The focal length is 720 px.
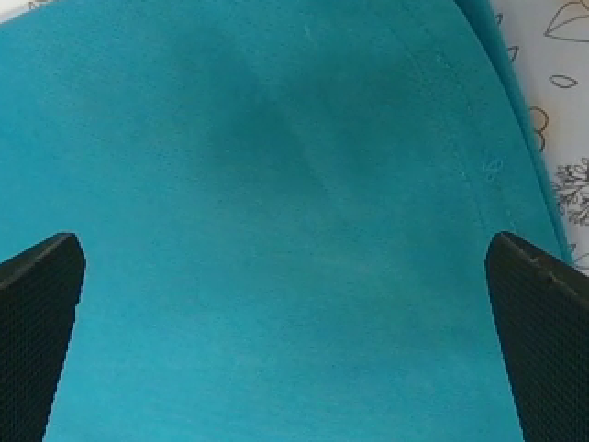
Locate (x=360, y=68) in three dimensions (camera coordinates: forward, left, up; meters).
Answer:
(0.177, -0.016, 0.038)

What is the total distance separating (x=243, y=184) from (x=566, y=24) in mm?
94

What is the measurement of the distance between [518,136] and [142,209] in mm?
111

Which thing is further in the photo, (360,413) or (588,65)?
(360,413)

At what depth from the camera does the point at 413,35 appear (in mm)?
166

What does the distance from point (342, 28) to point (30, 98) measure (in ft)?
0.33

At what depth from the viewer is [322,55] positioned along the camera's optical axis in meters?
0.18

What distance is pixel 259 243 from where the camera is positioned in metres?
0.21

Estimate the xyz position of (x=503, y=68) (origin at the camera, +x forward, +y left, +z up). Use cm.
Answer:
(16.8, -4.9, 3.6)

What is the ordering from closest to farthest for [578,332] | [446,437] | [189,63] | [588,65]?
[578,332]
[588,65]
[189,63]
[446,437]

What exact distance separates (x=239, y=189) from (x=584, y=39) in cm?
9.9

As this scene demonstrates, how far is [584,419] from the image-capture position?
10.3cm

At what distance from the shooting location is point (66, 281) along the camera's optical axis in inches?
5.57

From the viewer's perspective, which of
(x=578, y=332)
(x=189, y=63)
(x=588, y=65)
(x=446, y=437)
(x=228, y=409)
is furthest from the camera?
(x=228, y=409)

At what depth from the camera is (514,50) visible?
0.17 metres

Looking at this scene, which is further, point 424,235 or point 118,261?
point 118,261

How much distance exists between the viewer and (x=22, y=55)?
0.675ft

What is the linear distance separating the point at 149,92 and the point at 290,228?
0.181ft

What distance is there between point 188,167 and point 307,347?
66 mm

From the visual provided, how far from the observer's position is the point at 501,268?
142 mm

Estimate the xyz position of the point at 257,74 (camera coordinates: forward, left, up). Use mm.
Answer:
(187, 10, 39)

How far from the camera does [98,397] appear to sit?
256 mm

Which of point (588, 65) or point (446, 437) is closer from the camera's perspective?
point (588, 65)
